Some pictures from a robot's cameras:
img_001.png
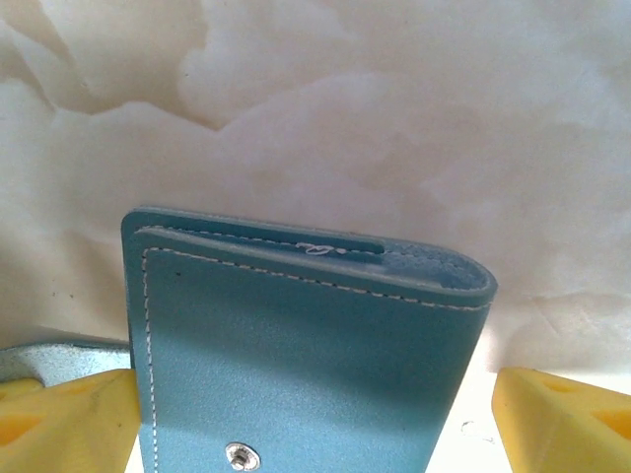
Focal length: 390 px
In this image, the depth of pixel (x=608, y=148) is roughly 3.0 inches.
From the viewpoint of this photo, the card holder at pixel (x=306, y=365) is 3.0 inches away.
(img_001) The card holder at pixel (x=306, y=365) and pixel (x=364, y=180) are 1.5 inches apart.
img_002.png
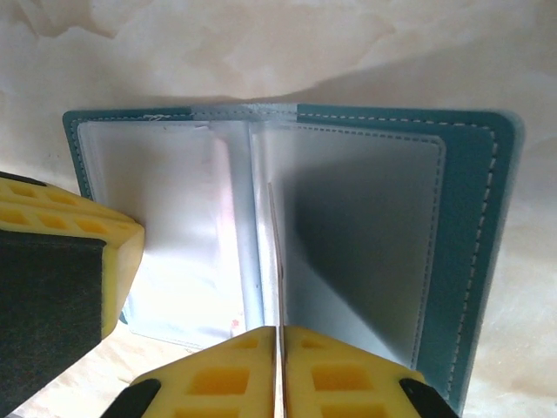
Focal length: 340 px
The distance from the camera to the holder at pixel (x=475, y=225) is 4.1 inches.
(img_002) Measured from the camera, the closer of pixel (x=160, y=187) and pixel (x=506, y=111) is pixel (x=506, y=111).
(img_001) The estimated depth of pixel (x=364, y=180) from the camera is 3.2 inches.
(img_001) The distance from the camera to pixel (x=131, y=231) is 3.3 inches.
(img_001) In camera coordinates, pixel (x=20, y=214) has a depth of 3.5 inches.
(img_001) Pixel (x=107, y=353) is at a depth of 4.1 inches.
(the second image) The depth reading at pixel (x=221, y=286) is 5.4 inches.
